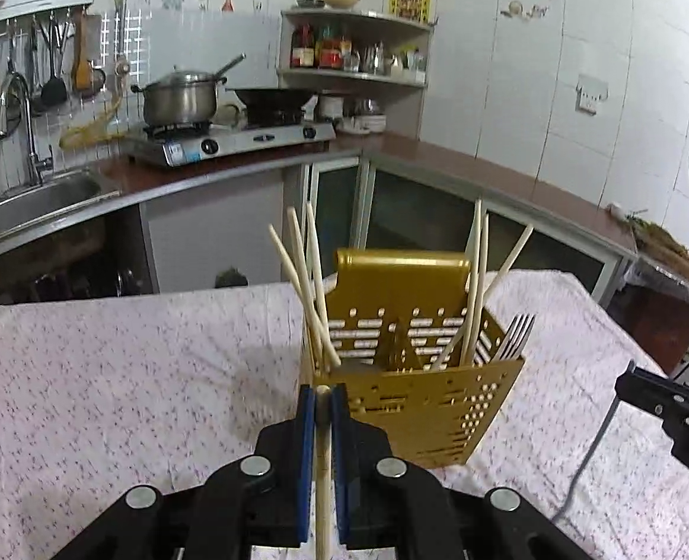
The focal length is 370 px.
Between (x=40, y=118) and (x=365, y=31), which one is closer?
(x=40, y=118)

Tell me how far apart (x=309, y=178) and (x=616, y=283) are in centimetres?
112.6

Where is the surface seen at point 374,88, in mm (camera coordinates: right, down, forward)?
(181, -1079, 1863)

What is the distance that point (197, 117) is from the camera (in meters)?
1.019

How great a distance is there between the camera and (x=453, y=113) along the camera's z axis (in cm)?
170.0

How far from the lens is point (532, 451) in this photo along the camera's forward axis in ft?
1.025

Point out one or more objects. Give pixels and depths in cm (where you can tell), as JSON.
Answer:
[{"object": "yellow perforated utensil holder", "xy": [417, 409], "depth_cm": 23.8}, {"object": "grey cable", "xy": [584, 463]}, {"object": "pale chopstick", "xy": [322, 551]}, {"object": "floral tablecloth", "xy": [85, 403], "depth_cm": 28.6}, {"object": "corner shelf", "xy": [352, 47], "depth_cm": 163.6}, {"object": "sink", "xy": [26, 207], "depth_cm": 73.2}]

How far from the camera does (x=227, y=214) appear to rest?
114.1cm

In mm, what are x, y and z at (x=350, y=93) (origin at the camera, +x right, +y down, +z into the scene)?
(41, -976, 1741)

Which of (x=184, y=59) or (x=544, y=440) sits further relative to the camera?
(x=184, y=59)

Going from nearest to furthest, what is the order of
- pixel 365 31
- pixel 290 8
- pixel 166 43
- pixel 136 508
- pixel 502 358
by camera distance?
pixel 136 508, pixel 502 358, pixel 166 43, pixel 290 8, pixel 365 31

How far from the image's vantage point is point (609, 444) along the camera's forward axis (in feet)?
1.029

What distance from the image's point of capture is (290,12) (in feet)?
4.720

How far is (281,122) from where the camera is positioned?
4.259 ft

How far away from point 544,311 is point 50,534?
69.5cm

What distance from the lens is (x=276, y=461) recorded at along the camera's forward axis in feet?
0.265

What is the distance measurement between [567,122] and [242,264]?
5.119 ft

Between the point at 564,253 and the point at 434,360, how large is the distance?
1026 millimetres
